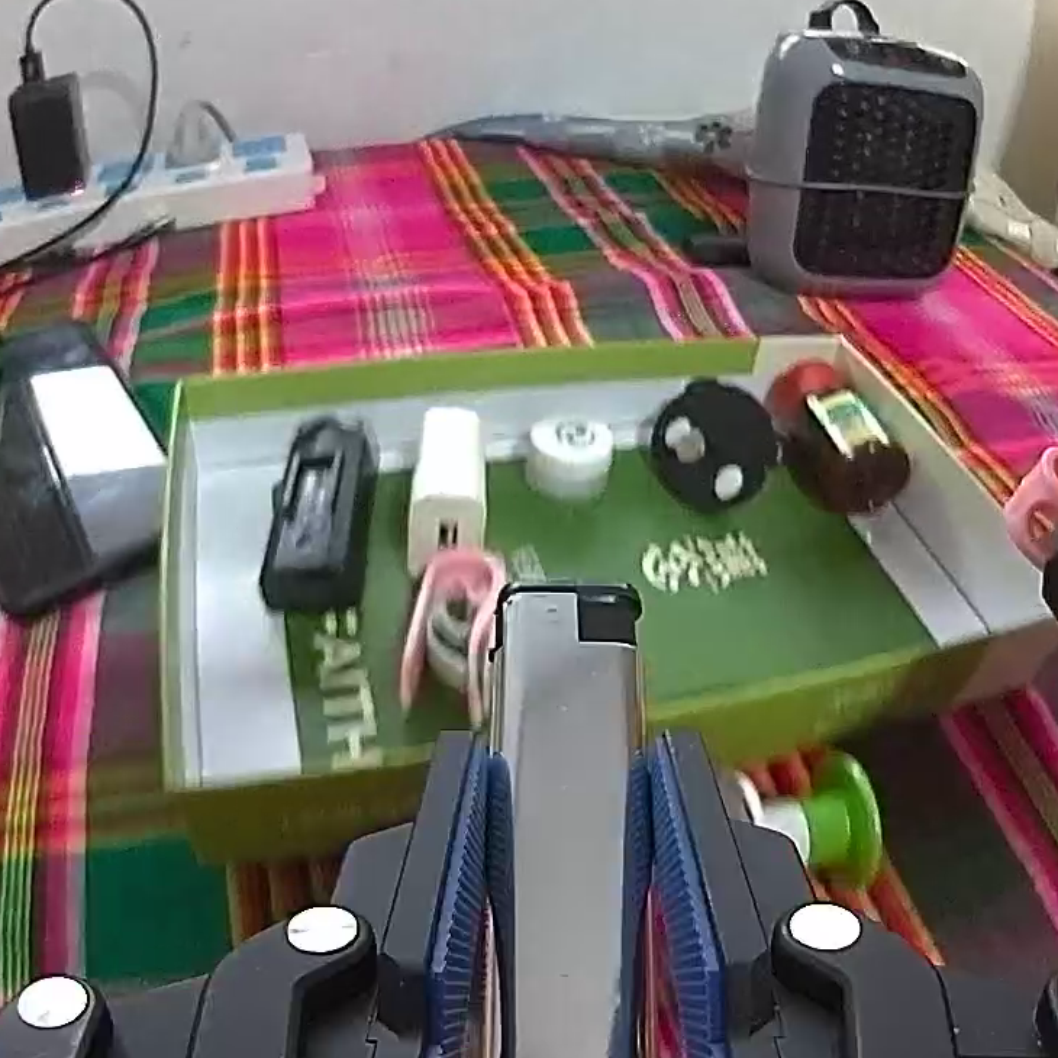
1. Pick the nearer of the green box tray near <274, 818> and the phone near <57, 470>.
green box tray
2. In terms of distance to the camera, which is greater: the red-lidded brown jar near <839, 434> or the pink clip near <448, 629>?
red-lidded brown jar
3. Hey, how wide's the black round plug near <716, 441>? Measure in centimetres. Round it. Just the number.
4
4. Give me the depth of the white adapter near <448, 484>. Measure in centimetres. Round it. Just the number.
24
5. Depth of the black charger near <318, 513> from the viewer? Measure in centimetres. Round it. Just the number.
24
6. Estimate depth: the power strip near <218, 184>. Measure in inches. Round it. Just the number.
17
